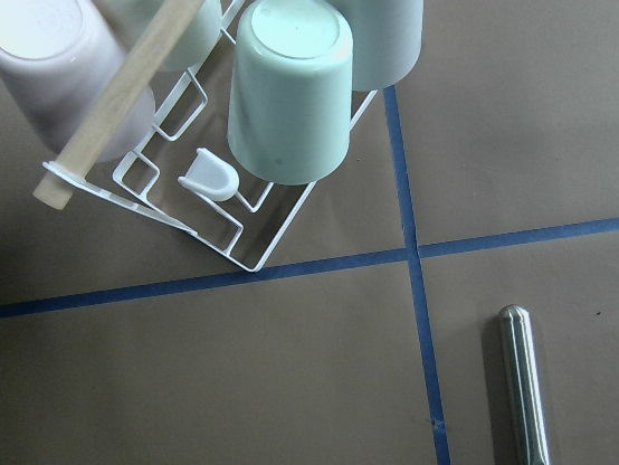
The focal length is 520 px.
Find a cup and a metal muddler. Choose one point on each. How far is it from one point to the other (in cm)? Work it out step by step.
Cup: at (288, 108), depth ≈ 26.2 cm
Metal muddler: at (515, 323), depth ≈ 38.2 cm
Gap across the image ≈ 19.3 cm
Depth gap = 38.2 − 26.2 = 12.0 cm
Distance = √(gap across the image² + depth gap²) = √(19.3² + 12.0²) = 22.7 cm
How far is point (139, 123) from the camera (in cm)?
32.0
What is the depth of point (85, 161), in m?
0.23
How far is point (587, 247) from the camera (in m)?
0.40
